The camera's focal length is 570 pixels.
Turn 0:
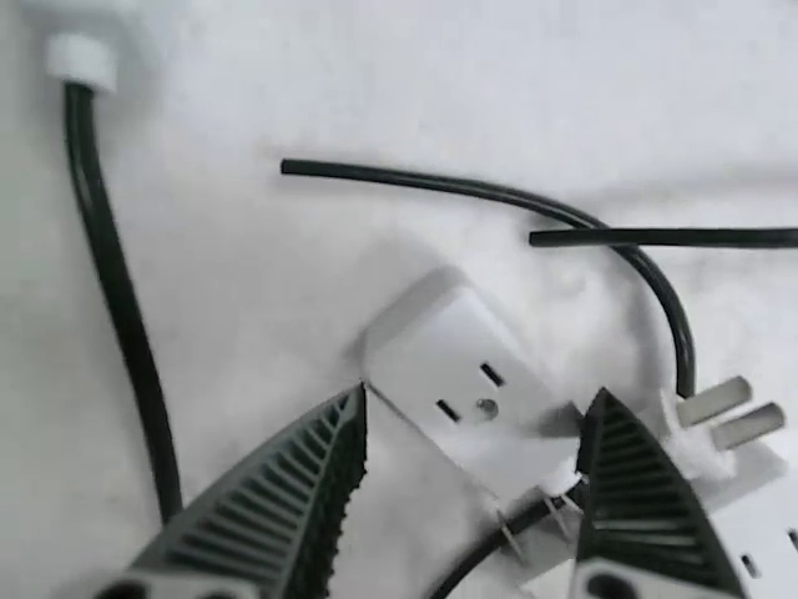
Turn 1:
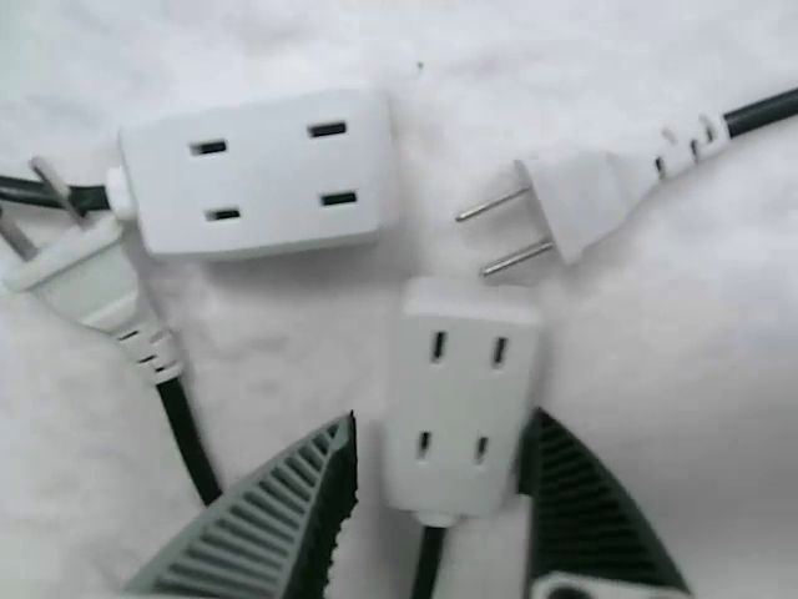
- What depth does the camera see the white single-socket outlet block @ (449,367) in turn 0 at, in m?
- The white single-socket outlet block @ (449,367) in turn 0 sits about 0.122 m away.
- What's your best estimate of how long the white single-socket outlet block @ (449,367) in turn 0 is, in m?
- Best guess, 0.055 m.
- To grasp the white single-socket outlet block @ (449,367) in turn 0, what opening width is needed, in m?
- 0.029 m
